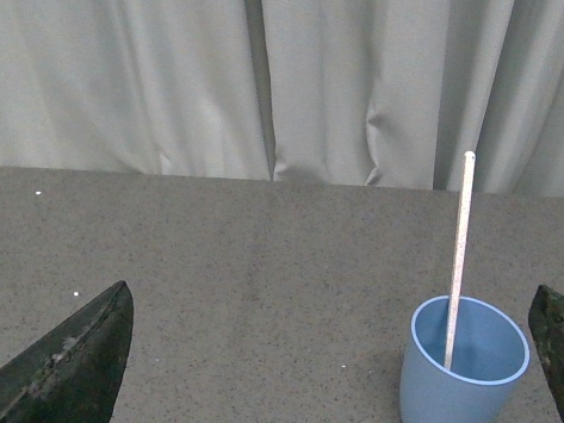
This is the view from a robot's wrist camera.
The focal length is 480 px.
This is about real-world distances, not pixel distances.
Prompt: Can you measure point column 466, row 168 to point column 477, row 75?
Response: 354mm.

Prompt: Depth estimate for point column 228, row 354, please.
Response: 429mm.

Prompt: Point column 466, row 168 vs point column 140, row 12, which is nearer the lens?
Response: Point column 466, row 168.

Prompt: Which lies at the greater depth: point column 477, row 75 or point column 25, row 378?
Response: Point column 477, row 75.

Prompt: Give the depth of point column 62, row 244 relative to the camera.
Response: 547mm.

